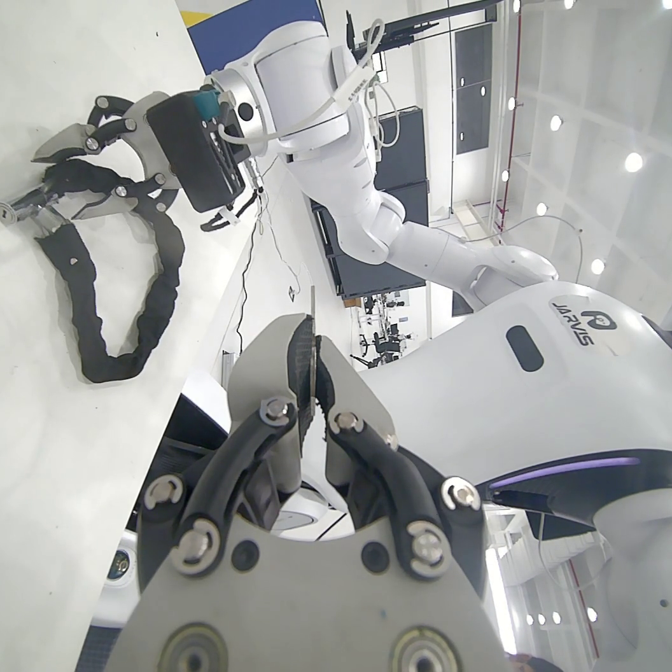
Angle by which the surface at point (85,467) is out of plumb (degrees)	90°
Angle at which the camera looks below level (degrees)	10°
